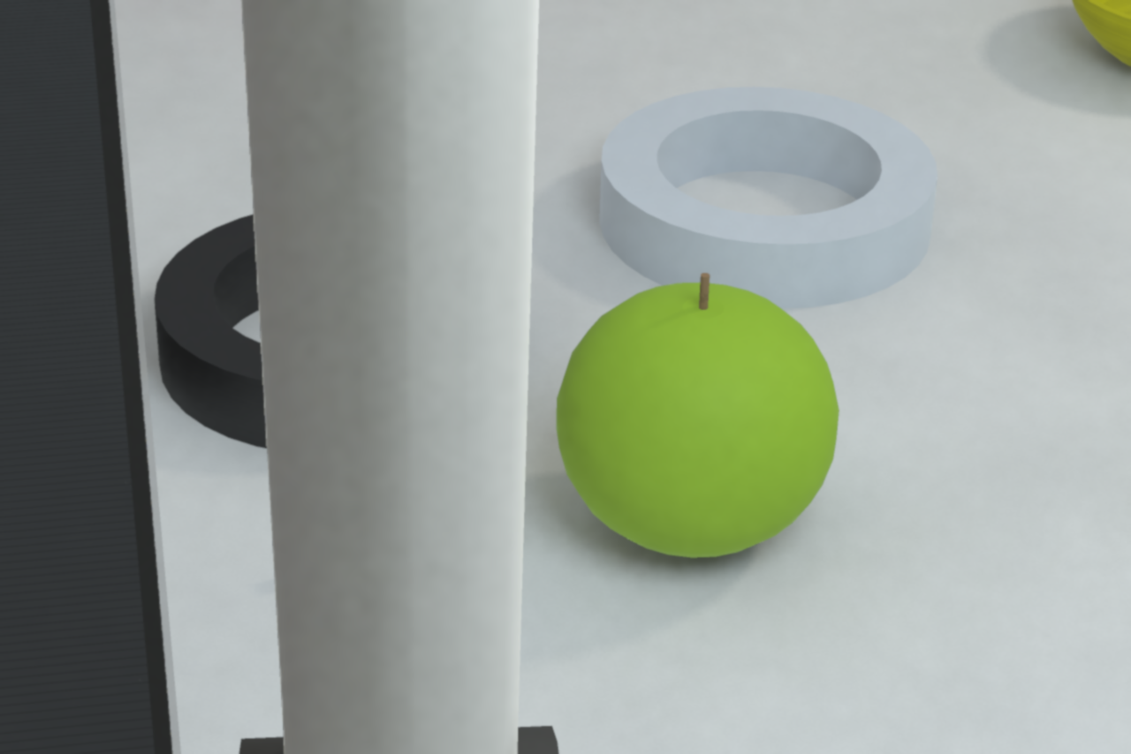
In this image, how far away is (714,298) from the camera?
0.696 metres

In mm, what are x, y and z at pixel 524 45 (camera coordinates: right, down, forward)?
(-6, -45, 352)

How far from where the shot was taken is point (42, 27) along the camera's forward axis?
112.02 inches

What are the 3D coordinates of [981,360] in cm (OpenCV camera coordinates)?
(13.1, -0.5, 80.8)

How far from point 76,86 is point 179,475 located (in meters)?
2.047

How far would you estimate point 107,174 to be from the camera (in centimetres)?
144.8

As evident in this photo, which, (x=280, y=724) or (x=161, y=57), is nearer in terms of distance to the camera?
(x=280, y=724)

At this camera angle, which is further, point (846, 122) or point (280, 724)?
point (846, 122)

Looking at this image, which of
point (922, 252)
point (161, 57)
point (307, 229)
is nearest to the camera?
point (307, 229)

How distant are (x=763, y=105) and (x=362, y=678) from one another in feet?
1.703

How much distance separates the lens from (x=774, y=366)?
26.83 inches

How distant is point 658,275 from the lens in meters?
0.842

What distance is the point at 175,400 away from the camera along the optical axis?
0.778 m

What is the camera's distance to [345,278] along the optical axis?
1.188 ft

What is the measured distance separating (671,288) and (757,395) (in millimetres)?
46

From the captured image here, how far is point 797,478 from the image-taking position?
68.7 cm

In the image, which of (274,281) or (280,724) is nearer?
(274,281)

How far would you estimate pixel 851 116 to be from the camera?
2.940 feet

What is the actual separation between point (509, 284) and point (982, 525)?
1.263 ft

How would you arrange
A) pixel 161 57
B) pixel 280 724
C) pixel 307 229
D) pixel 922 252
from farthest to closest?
pixel 161 57, pixel 922 252, pixel 280 724, pixel 307 229

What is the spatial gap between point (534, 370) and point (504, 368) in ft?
1.358

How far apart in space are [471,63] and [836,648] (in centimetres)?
37.1

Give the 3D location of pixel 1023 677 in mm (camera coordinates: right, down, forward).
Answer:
(121, 79, 676)
